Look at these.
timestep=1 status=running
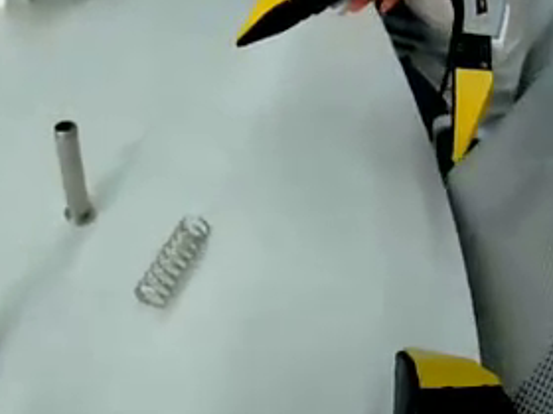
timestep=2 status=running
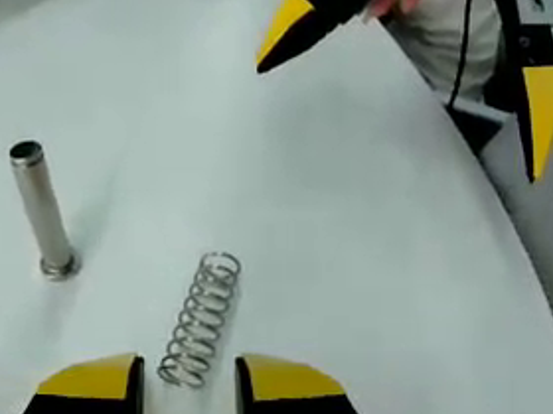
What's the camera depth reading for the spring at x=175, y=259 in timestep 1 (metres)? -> 0.193 m
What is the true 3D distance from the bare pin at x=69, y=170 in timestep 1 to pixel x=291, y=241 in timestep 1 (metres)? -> 0.119 m
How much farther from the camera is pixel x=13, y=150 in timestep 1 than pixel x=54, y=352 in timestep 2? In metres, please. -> 0.112 m
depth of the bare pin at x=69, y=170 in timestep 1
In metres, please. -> 0.183 m
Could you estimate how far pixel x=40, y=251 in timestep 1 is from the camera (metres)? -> 0.185 m
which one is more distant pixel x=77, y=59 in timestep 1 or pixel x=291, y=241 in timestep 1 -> pixel x=77, y=59 in timestep 1
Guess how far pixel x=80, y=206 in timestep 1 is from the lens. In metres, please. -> 0.200 m
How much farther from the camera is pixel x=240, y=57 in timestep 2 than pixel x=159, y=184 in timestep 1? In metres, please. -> 0.086 m
